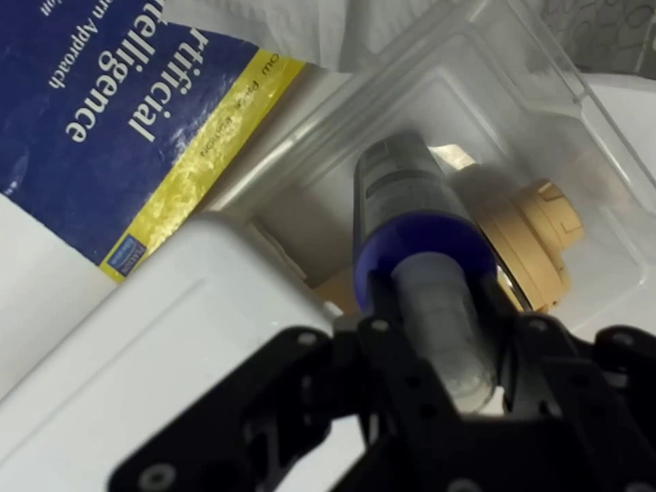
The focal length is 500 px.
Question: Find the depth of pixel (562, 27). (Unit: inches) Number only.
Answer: 10.1

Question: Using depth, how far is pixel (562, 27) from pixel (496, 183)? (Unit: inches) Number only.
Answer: 4.0

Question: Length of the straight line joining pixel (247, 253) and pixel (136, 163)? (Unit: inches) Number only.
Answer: 4.9

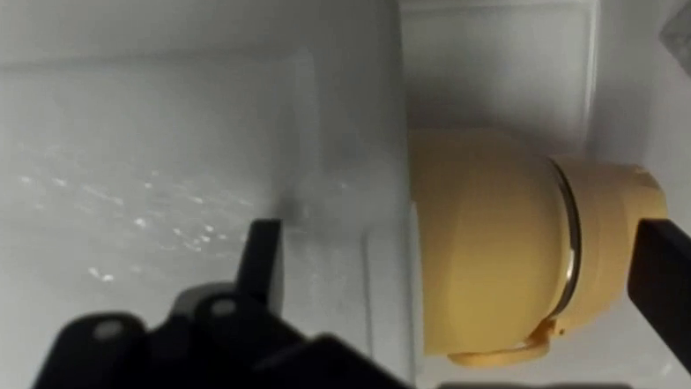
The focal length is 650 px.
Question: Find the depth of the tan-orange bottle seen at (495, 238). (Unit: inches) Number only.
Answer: 9.3

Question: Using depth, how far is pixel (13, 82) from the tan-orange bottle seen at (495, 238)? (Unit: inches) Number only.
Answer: 6.5

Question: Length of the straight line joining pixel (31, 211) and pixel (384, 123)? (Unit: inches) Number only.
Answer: 3.4

